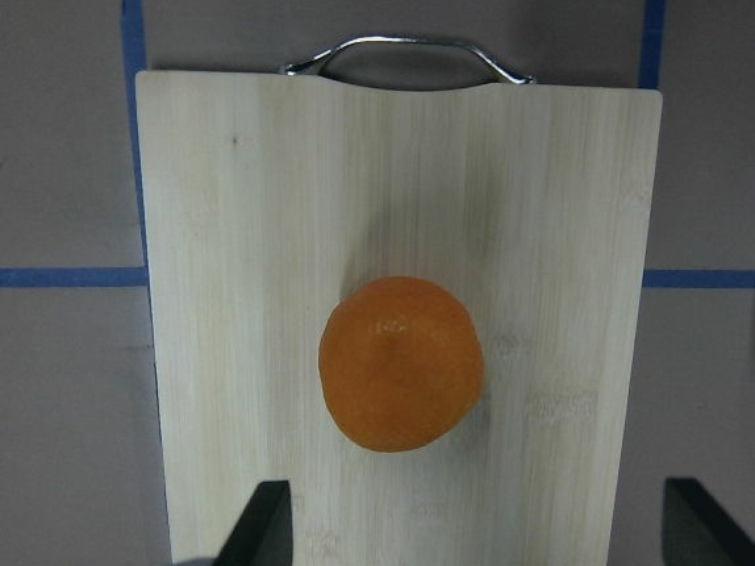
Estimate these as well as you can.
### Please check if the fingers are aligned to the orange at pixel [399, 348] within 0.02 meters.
No

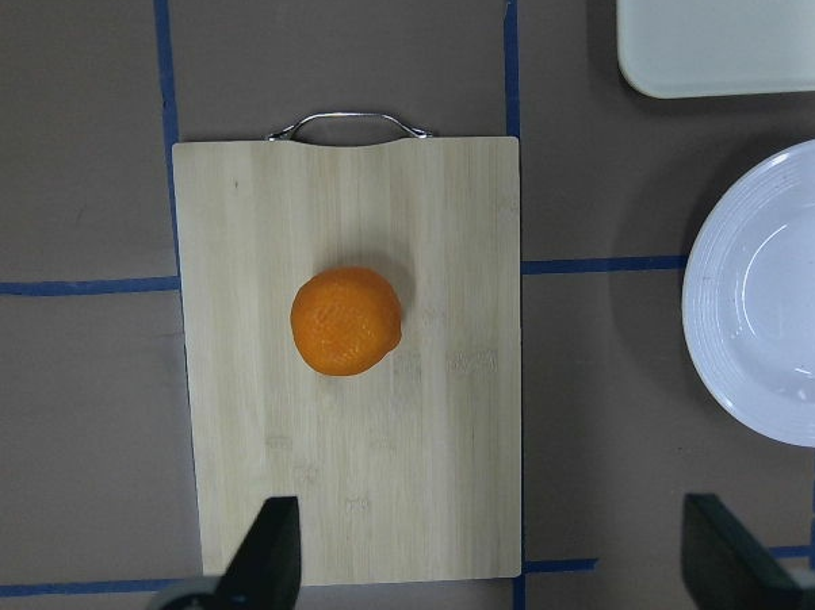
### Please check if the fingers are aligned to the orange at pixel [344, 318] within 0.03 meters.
No

